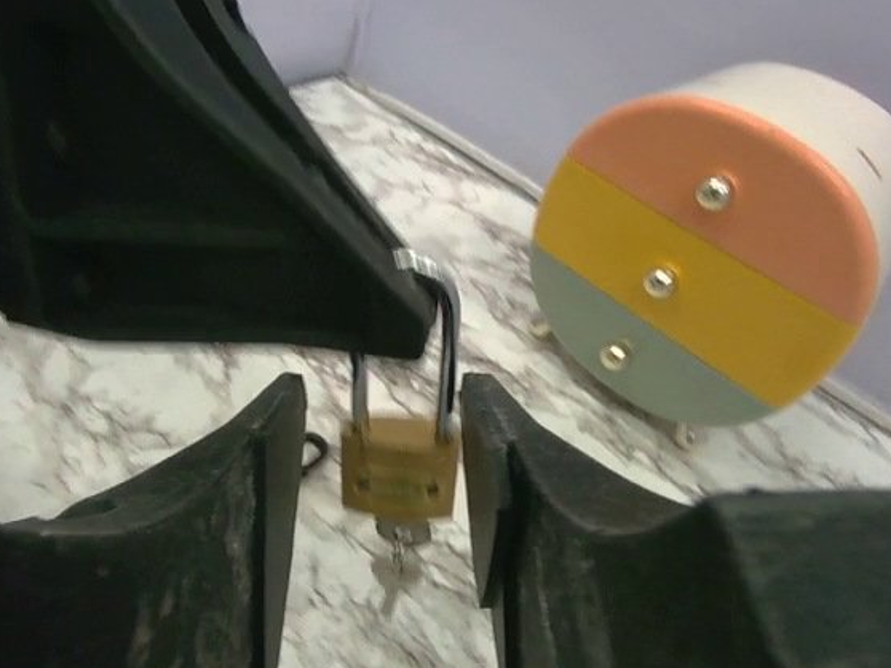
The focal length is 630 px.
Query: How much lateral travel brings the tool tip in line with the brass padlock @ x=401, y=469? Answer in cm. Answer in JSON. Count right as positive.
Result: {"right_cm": 0.4}
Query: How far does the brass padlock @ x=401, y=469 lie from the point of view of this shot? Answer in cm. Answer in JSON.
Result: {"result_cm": 15.5}
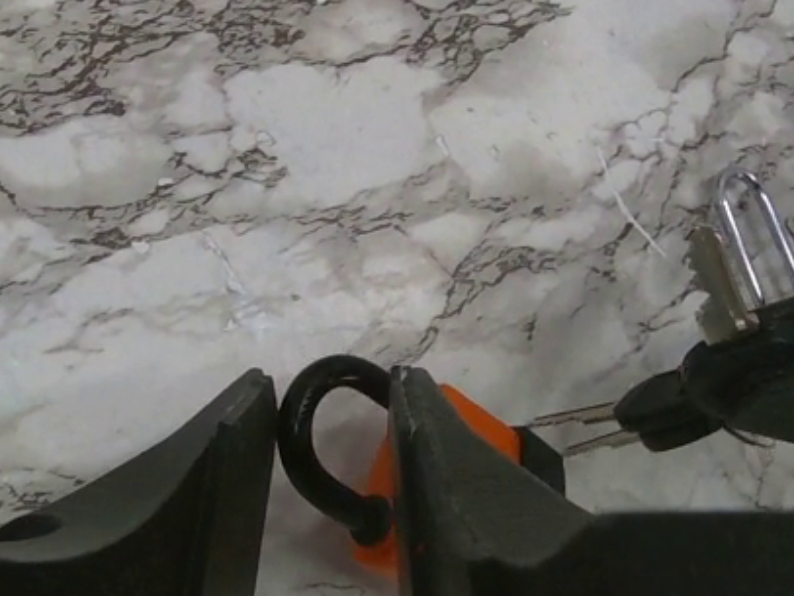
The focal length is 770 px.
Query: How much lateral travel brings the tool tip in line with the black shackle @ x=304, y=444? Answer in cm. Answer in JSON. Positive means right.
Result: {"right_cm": -0.5}
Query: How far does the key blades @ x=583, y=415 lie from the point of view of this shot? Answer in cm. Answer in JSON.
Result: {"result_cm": 21.1}
